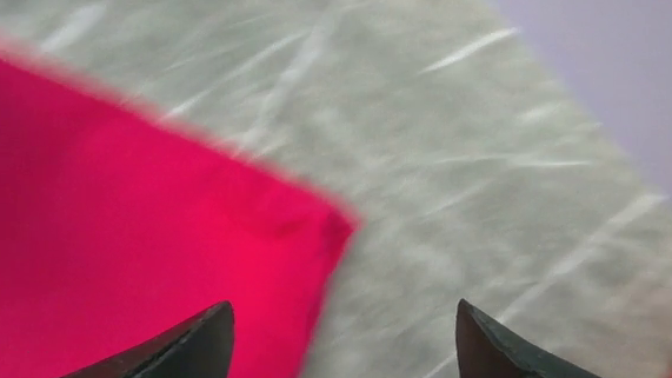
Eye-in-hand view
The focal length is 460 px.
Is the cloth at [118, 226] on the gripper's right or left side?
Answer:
Left
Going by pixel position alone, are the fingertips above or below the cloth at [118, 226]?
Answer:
Below
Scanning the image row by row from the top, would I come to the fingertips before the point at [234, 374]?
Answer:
Yes
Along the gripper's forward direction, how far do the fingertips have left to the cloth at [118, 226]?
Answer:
0.071 m
